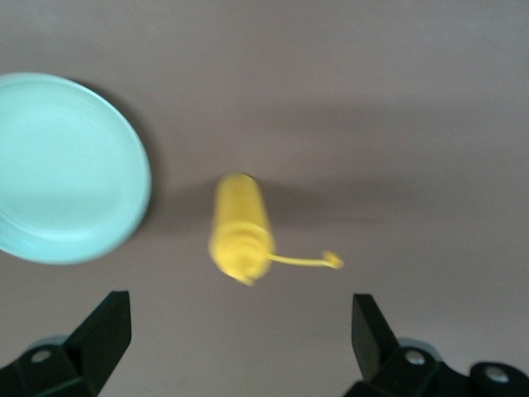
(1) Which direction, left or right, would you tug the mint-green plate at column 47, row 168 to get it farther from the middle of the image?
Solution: Left.
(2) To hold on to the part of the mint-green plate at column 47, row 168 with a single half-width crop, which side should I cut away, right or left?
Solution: Right.
